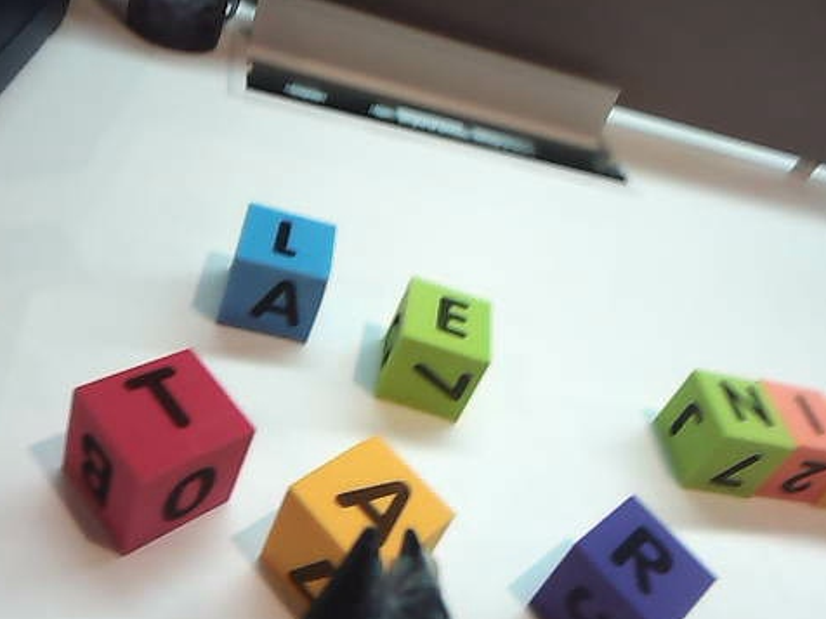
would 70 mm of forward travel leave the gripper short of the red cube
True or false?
True.
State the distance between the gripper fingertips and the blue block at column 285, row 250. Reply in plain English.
Distance from the claw tips to the blue block at column 285, row 250 is estimated at 342 mm.
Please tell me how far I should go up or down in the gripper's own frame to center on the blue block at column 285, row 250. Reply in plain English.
For the arm to point straight at the blue block at column 285, row 250, its up/down shift in the tool frame is 129 mm down.
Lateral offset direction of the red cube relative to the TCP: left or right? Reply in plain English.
Compared with the jaws, the red cube is off to the left.
